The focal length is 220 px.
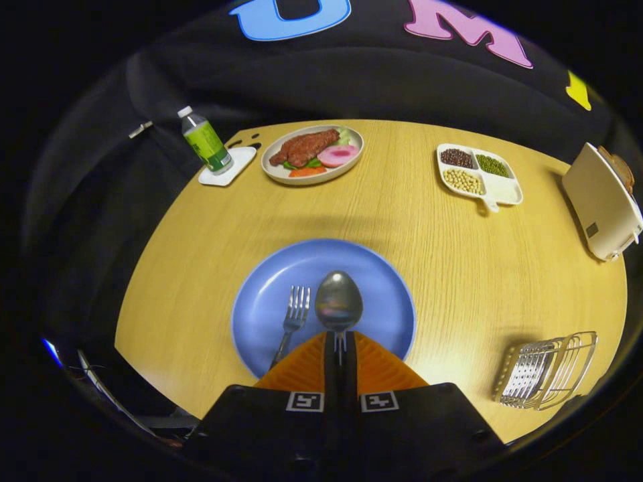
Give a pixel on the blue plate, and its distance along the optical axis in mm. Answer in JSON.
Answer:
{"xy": [257, 314], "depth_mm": 240}

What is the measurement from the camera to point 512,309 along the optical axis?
7.06 inches

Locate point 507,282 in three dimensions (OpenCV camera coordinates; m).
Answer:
(0.233, 0.059, 0.200)

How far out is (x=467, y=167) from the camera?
30.9cm

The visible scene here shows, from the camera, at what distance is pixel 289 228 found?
0.323 metres

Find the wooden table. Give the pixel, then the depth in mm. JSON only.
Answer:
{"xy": [445, 268], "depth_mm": 235}

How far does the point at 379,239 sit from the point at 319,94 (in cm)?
48.6

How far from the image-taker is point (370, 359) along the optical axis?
0.100 metres

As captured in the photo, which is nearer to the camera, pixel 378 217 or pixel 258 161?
pixel 378 217

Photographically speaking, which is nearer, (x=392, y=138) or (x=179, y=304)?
(x=179, y=304)

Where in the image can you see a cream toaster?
(603,202)

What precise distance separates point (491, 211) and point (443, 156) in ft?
0.506

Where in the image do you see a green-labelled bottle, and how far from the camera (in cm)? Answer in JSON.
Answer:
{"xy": [205, 140], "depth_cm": 37.2}

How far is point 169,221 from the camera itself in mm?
416

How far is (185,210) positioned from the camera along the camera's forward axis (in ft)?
1.379

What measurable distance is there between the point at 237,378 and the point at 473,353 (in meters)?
0.285

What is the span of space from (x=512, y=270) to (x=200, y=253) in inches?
18.74

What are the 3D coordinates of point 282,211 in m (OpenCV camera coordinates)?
(-0.063, -0.055, 0.348)

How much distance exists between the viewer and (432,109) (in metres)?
0.412

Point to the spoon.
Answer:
(338, 302)

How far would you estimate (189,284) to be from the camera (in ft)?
1.002

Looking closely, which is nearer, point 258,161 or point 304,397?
point 304,397

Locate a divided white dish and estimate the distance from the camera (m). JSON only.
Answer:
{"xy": [479, 174], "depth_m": 0.289}
